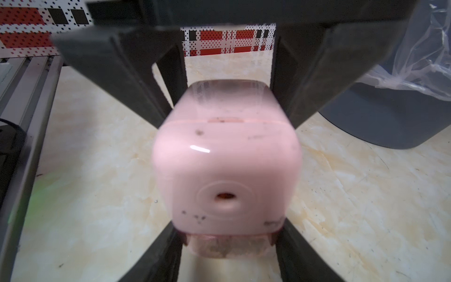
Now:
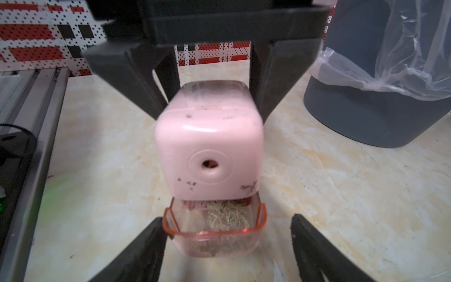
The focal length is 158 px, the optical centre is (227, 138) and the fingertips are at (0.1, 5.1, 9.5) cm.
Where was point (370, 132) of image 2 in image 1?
[380, 133]
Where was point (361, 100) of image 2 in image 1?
[372, 97]
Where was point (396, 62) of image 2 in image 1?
[419, 57]
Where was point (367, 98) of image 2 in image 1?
[379, 95]
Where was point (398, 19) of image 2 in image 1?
[426, 8]
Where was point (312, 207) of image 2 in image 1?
[320, 213]
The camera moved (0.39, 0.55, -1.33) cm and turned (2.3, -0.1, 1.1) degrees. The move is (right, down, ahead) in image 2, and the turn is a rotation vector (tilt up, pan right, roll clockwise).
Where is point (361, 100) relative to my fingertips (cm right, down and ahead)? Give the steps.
Same point in image 1: (372, 97)
Lens distortion: small
Without the rotation = (372, 97) rotated by (-2.3, 0.1, -1.1) degrees = (370, 101)
Disparity in x = 370 - 361 = 9 px, too small to triangulate
Estimated depth: about 22.4 cm
Right of the camera: about 19.0 cm
Down from the camera: about -5.1 cm
From the fingertips = (right, down, depth) - fingertips = (19.0, -5.1, 22.4) - (0.1, 5.1, 9.5) = (18.9, -10.2, 12.9) cm
Between the fingers? no
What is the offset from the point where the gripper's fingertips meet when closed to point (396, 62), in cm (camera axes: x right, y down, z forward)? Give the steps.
Same point in image 1: (419, 57)
Lens distortion: small
Without the rotation = (419, 57) rotated by (-2.3, 0.1, -1.1) degrees = (414, 61)
Disparity in x = 414 - 396 = 18 px
Pixels from centre = 414 - 227 = 187 px
Depth = (focal length * move right - pixels from centre * move ahead) / disparity = (158 * 0.39 - 187 * (-1.33)) / 18 = (61.62 - (-248.71)) / 18 = 310.33 / 18 = 17.2 cm
Right of the camera: about 18.6 cm
Down from the camera: about -7.8 cm
From the fingertips = (right, down, depth) - fingertips = (18.6, -7.8, 17.2) - (0.1, 5.1, 9.5) = (18.5, -12.9, 7.7) cm
Between the fingers? no
